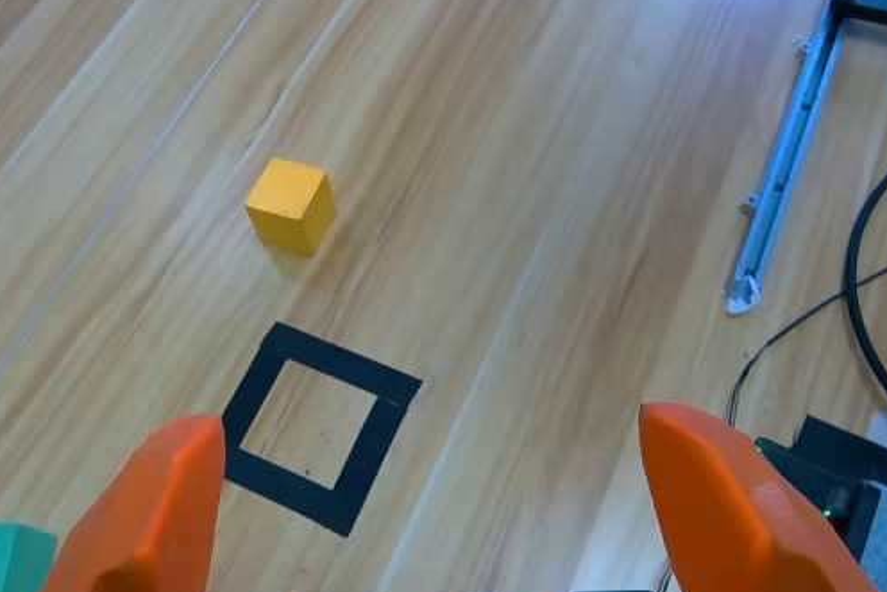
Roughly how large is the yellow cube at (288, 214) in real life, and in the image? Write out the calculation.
Physical size ≈ 5.4 cm
Opposite edges: (279, 247), (303, 165)
Size in pixels = √((303 − 279)² + (247 − 165)²) = 85 px
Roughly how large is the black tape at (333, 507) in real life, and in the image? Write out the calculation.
Physical size ≈ 10.1 cm
Opposite edges: (273, 501), (345, 349)
Size in pixels = √((345 − 273)² + (501 − 349)²) = 168 px
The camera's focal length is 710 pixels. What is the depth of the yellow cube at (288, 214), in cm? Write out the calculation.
Depth = focal length × physical size / size in pixels = 710 × 5.4 / 85 = 45.1 cm
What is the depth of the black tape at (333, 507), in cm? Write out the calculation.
Depth = focal length × physical size / size in pixels = 710 × 10.1 / 168 = 42.7 cm
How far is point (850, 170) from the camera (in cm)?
43.8
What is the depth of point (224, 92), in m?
0.522
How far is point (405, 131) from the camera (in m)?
0.489
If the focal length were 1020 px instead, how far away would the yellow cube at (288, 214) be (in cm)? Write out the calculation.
Depth = focal length × physical size / size in pixels = 1020 × 5.4 / 85 = 64.8 cm
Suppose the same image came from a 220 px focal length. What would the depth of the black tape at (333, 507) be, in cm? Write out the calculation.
Depth = focal length × physical size / size in pixels = 220 × 10.1 / 168 = 13.2 cm
